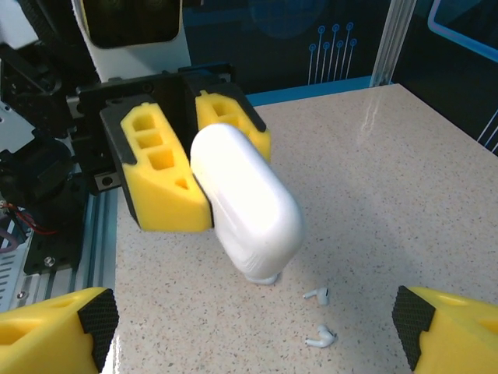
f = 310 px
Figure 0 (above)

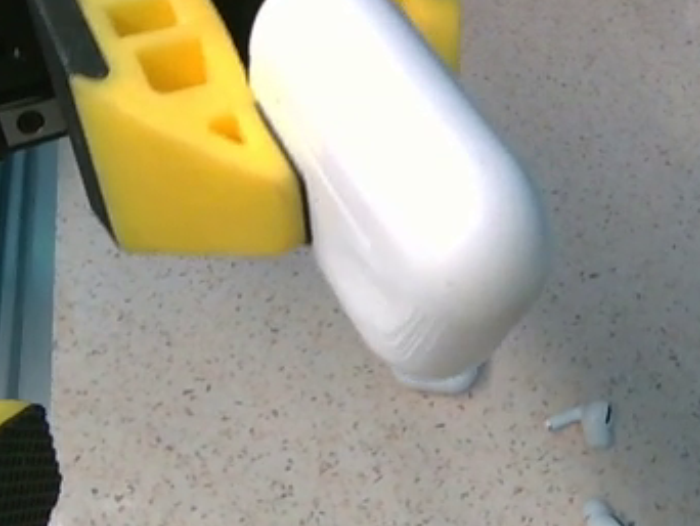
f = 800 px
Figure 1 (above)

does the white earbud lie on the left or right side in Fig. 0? Right
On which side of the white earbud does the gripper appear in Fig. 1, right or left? Left
